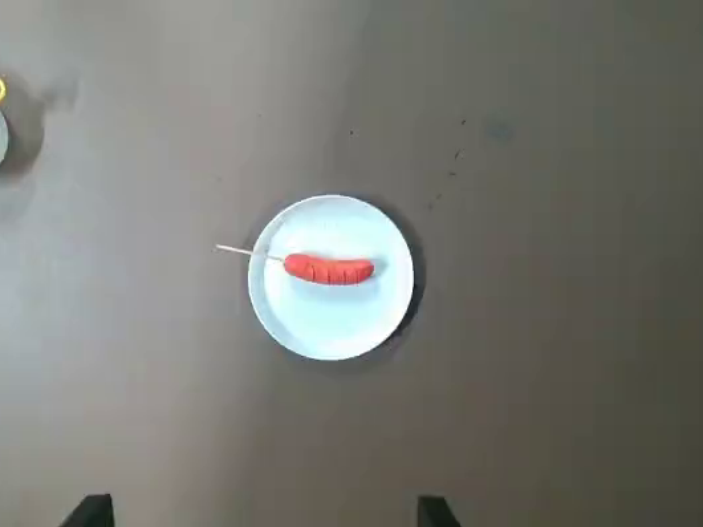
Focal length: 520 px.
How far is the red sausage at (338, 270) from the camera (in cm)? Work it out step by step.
True size ≈ 9.7 cm
Edges: (284, 266), (372, 274)
Size in the image = √((372 - 284)² + (274 - 266)²) = 88 px
Distance from the camera = focal length · true size / size in the image = 520 · 9.7 / 88 = 57.3 cm
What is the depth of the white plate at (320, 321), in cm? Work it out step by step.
True size ≈ 18.4 cm
Edges: (330, 195), (330, 359)
Size in the image = 359 - 195 = 164 px
Distance from the camera = focal length · true size / size in the image = 520 · 18.4 / 164 = 58.3 cm
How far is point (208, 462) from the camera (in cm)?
63.5
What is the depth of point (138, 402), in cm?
62.7
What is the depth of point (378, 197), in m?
0.574
